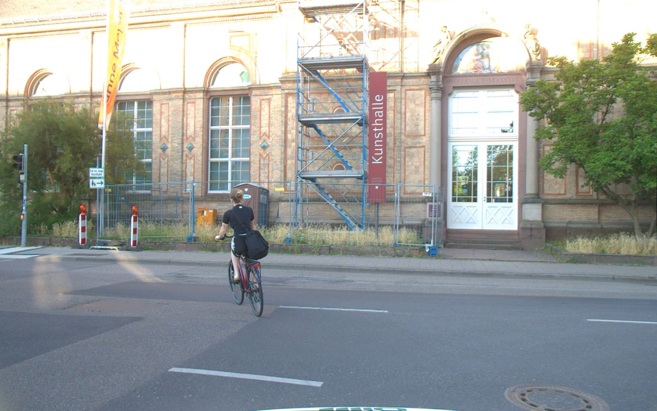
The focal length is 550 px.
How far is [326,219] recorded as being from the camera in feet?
73.7

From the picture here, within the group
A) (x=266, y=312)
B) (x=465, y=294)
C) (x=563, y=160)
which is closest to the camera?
(x=266, y=312)

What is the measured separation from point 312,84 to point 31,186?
38.8 ft

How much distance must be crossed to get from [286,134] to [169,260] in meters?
8.49

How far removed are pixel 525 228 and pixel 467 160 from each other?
11.0 ft

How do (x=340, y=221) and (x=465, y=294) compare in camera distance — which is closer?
(x=465, y=294)

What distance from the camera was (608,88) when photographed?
20.3m

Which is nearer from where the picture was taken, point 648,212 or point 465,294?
point 465,294

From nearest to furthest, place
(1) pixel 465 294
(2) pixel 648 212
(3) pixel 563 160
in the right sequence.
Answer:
(1) pixel 465 294
(3) pixel 563 160
(2) pixel 648 212

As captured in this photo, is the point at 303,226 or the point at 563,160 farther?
the point at 303,226

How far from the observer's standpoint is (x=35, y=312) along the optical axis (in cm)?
796

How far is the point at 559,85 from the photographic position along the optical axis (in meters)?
19.5

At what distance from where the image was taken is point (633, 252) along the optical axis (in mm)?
16232

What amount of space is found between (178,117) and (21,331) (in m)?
19.4

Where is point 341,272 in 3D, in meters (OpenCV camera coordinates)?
(0.20, 1.79, 14.76)

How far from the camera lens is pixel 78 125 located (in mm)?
20877

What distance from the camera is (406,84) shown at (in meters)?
21.9

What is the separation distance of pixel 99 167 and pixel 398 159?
11.6 metres

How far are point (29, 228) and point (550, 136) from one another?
62.4 ft

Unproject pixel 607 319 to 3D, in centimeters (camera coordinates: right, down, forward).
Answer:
(395, 160, 796)

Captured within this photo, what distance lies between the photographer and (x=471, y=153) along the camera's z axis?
21.7 meters

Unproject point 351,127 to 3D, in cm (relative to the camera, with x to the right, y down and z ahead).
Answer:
(73, -286, 2229)

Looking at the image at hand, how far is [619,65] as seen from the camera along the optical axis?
1670 centimetres
